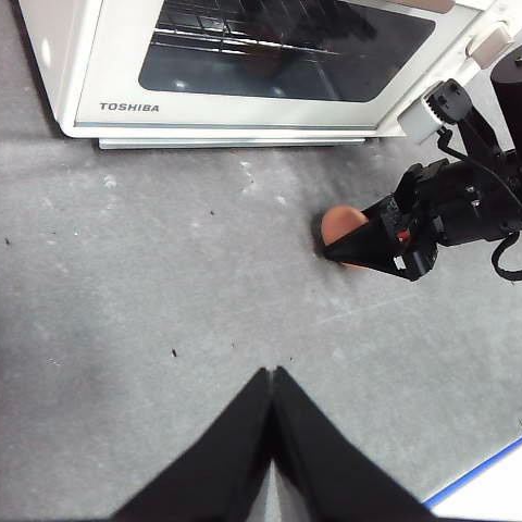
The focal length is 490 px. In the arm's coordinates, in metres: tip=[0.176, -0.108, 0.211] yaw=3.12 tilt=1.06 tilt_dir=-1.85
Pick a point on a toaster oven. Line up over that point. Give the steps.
Toaster oven: pixel (141, 73)
Spot straight below the gripper: (124, 516)
Error right in the image ~ -0.050 m (measured parallel to the ground, though from here the point appears right of the landing spot)
Error up in the image ~ 0.229 m
Image right, in the arm's axes = (cos(yaw), sin(yaw)) = (cos(3.12), sin(3.12)) = (-1.000, 0.022)
Image up, in the arm's axes = (-sin(yaw), cos(yaw)) = (-0.022, -1.000)
Move = error right * image right + error up * image up = -0.050 * (-1.000, 0.022) + 0.229 * (-0.022, -1.000) = (0.045, -0.230) m
Goal = tip + move = (0.176, -0.108) + (0.045, -0.230) = (0.221, -0.338) m
Length of the move = sqrt(0.045**2 + (-0.230)**2) = 0.234 m
Lined up before the move (within 0.02 m)? 0.234 >= 0.02, so no
